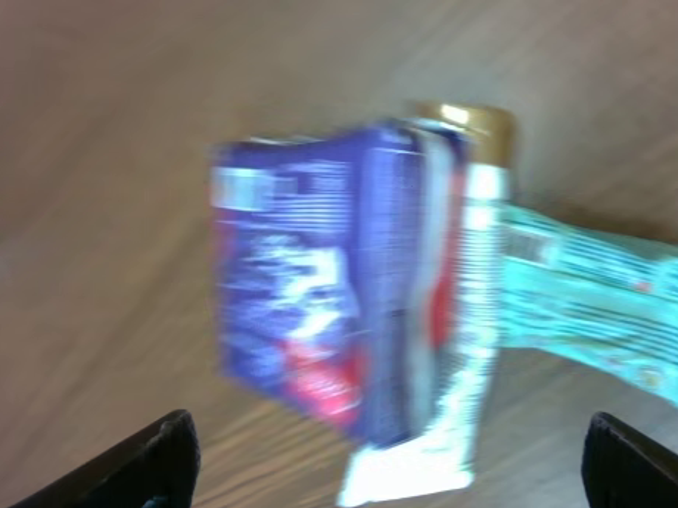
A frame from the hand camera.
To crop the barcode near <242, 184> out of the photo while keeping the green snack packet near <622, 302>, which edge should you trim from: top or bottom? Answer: top
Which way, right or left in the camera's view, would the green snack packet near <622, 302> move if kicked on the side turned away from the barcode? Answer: left
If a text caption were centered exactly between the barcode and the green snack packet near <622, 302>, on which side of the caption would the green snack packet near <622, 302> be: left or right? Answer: right
